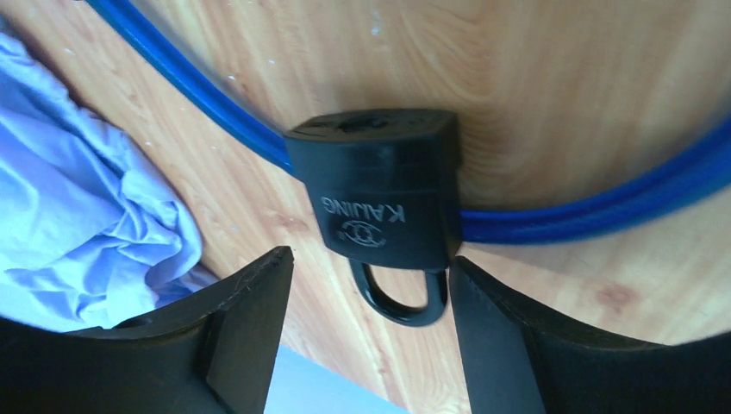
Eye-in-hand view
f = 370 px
In this picture, the lilac cloth located at <103, 246> is left of the gripper or right?
Answer:
left
What's the left-right separation from the fingertips to the black padlock located at <377, 159>?
Answer:
0.002 meters right
Would the gripper still be short of the lilac cloth located at <103, 246> after advancing 0.04 meters in the direction it points? Reply YES or NO.
Answer:
YES
